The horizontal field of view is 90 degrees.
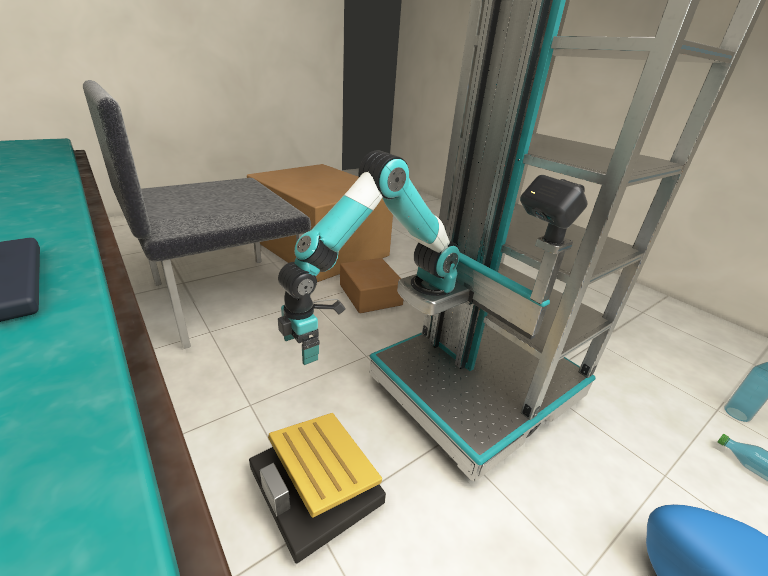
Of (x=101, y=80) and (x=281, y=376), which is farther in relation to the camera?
(x=101, y=80)

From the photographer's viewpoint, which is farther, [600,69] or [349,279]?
[600,69]

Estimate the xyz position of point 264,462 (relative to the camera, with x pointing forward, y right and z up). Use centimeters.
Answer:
(114.3, -35.4, -51.7)

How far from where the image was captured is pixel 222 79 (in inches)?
109.53

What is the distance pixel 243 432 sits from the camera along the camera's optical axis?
4.217ft

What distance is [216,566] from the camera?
33.1 centimetres

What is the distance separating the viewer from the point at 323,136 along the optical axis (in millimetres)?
3435

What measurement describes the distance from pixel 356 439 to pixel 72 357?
3.175 ft

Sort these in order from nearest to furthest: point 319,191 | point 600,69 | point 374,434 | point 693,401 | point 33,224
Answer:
point 33,224 < point 374,434 < point 693,401 < point 319,191 < point 600,69

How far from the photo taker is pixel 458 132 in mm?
1169

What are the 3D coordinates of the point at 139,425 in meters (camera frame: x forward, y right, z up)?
(0.404, -0.256, -0.144)

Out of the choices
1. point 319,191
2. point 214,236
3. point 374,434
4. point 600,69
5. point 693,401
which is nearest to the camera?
point 374,434

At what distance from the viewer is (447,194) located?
1271 mm

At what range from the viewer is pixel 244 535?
3.326ft

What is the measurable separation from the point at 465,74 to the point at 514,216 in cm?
50.3

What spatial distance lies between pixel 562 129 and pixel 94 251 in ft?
8.917

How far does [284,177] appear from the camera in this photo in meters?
2.352

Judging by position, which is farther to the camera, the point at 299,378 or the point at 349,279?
the point at 349,279

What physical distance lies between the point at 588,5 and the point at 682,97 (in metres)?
0.790

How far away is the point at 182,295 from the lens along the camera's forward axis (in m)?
1.958

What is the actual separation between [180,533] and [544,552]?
3.390ft

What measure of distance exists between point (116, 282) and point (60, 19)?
98.56 inches

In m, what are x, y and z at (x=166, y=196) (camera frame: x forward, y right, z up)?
(1.742, -0.982, 0.413)
